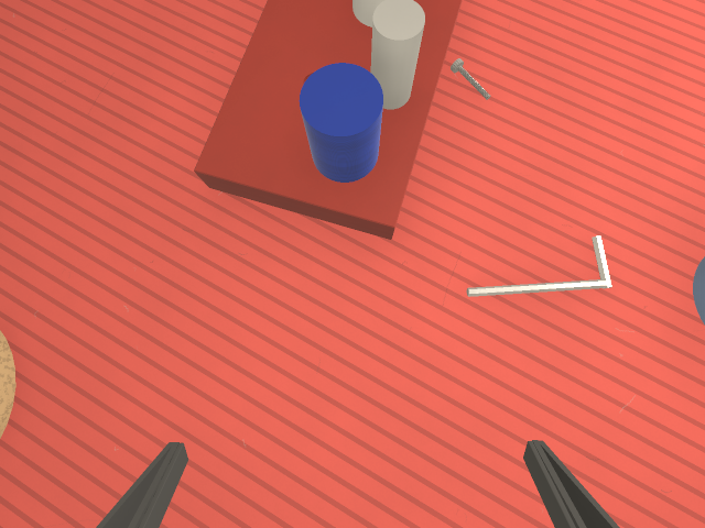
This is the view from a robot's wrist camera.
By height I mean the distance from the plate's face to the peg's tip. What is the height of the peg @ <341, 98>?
1.6 inches

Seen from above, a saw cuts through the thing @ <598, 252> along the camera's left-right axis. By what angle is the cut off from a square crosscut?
89 degrees

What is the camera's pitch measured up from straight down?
13 degrees

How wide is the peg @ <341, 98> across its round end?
1.3 inches

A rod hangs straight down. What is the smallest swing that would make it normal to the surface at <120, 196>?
0 degrees

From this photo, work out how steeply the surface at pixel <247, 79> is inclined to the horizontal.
0 degrees

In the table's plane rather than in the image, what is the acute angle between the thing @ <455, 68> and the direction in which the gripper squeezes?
53 degrees

